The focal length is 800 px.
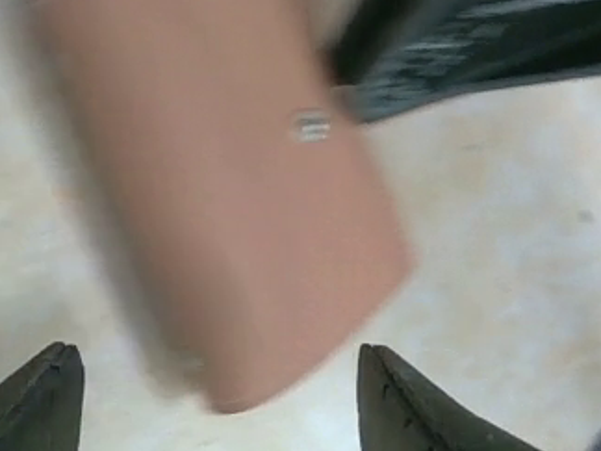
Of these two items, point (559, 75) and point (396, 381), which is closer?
point (396, 381)

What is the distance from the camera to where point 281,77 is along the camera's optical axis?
18.9 centimetres

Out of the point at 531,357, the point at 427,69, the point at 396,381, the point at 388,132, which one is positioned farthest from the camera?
the point at 531,357

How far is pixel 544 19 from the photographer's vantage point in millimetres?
191

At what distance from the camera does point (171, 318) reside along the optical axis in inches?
7.34

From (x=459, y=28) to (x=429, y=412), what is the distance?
0.342 ft

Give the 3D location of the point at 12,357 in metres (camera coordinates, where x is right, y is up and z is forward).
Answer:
(-0.064, -0.029, 0.170)

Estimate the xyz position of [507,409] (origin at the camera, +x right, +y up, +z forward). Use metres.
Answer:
(0.074, -0.067, 0.295)

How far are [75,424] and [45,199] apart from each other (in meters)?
0.062

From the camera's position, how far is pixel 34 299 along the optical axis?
0.571 ft

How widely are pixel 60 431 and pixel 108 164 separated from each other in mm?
70

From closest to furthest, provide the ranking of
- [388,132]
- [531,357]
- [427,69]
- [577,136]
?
[427,69] → [388,132] → [531,357] → [577,136]

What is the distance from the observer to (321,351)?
194mm

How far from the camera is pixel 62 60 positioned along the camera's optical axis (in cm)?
16.9

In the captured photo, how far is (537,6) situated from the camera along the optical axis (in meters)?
0.183

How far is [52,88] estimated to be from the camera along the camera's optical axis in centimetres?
17.9

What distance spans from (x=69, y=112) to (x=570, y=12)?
0.381 feet

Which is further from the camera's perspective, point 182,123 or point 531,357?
point 531,357

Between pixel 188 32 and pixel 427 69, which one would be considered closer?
pixel 188 32

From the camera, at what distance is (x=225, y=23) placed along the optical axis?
0.178m

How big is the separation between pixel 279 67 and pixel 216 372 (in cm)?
7.2

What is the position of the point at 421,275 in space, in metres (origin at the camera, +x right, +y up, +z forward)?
(0.038, -0.016, 0.264)

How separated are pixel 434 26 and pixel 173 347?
0.098 metres
